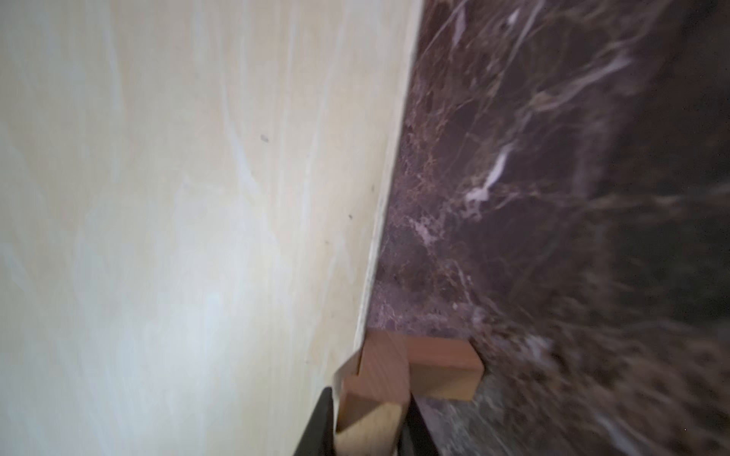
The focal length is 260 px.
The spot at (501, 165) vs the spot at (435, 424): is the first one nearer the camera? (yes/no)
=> yes
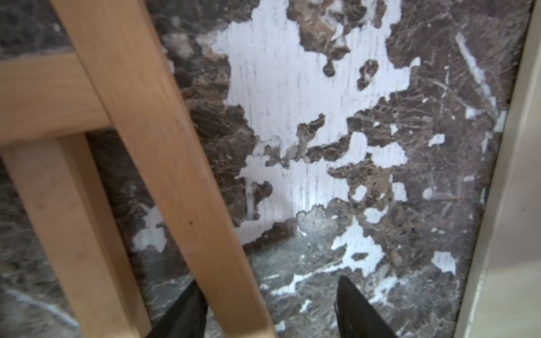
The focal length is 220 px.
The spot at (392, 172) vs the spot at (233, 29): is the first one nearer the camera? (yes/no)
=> no
